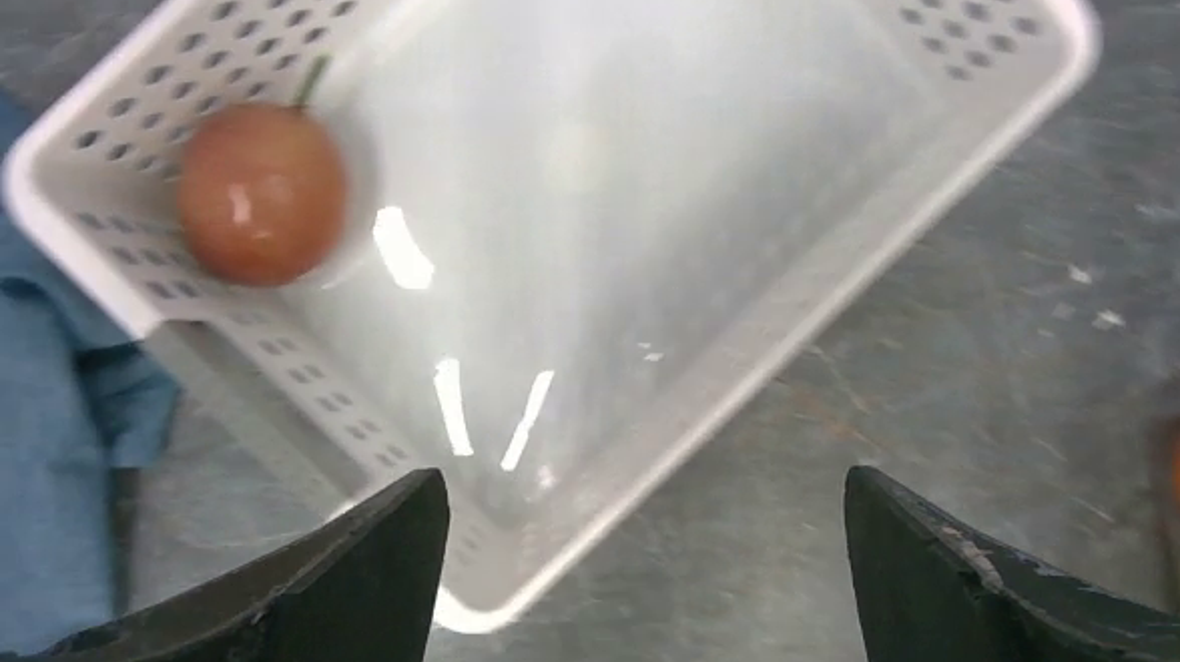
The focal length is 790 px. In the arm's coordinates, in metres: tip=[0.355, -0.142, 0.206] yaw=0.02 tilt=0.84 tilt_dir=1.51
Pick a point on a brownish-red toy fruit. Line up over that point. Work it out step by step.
Brownish-red toy fruit: pixel (261, 175)
Spot straight below the gripper: (607, 413)
Offset right in the image: about -0.118 m
Offset up in the image: about 0.085 m
Image right, in the arm's axes = (cos(yaw), sin(yaw)) = (cos(0.02), sin(0.02)) = (1.000, 0.020)
Image up, in the arm's axes = (-sin(yaw), cos(yaw)) = (-0.020, 1.000)
Move = offset right * image right + offset up * image up = -0.118 * (1.000, 0.020) + 0.085 * (-0.020, 1.000) = (-0.120, 0.083) m
New position = tip + move = (0.355, -0.142) + (-0.120, 0.083) = (0.235, -0.059) m
Distance to move = sqrt((-0.120)^2 + 0.083^2) = 0.146 m
Lined up already (within 0.02 m)? 0.146 >= 0.02, so no
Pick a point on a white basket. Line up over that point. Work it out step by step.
White basket: pixel (653, 129)
Spot straight below the gripper: (607, 413)
Offset right in the image: about 0.019 m
Offset up in the image: about 0.118 m
Image right, in the arm's axes = (cos(yaw), sin(yaw)) = (cos(0.02), sin(0.02)) = (1.000, 0.020)
Image up, in the arm's axes = (-sin(yaw), cos(yaw)) = (-0.020, 1.000)
Move = offset right * image right + offset up * image up = 0.019 * (1.000, 0.020) + 0.118 * (-0.020, 1.000) = (0.017, 0.118) m
New position = tip + move = (0.355, -0.142) + (0.017, 0.118) = (0.372, -0.024) m
Distance to move = sqrt(0.017^2 + 0.118^2) = 0.119 m
Lined up already (within 0.02 m)? 0.119 >= 0.02, so no
